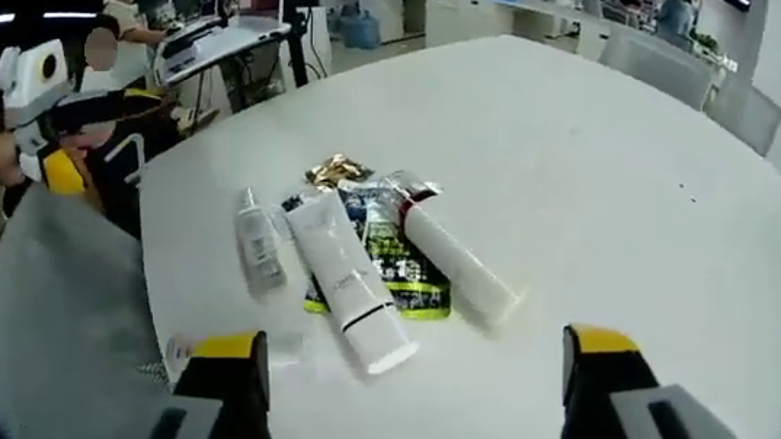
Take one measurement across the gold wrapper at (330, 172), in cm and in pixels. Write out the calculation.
Physical size: about 6.7 cm
Edges: (307, 179), (361, 164)
Apparent size = sqrt((361 - 307)^2 + (179 - 164)^2) = 56 px
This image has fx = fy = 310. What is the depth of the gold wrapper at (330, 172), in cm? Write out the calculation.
Distance = focal length * physical size / apparent size = 310 * 6.7 / 56 = 37.1 cm
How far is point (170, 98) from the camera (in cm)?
115.2
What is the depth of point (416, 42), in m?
3.459
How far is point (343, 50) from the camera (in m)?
3.322
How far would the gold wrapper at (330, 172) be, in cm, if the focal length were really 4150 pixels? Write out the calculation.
Distance = focal length * physical size / apparent size = 4150 * 6.7 / 56 = 496.5 cm
